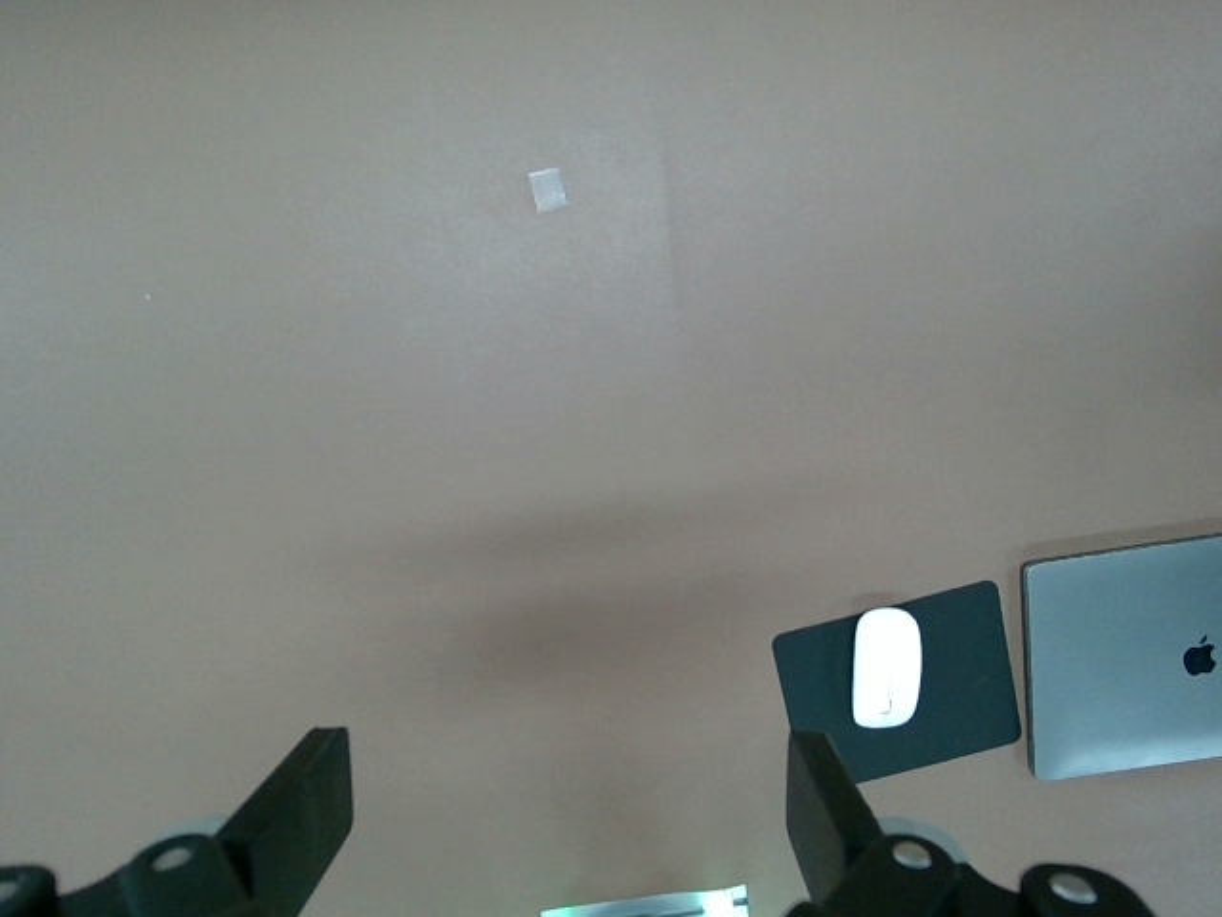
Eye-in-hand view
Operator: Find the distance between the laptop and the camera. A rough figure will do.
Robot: About 66 cm from the camera.
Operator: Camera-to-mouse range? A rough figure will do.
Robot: The depth is 65 cm.
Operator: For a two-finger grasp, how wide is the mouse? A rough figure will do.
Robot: About 6 cm, judging by the image.
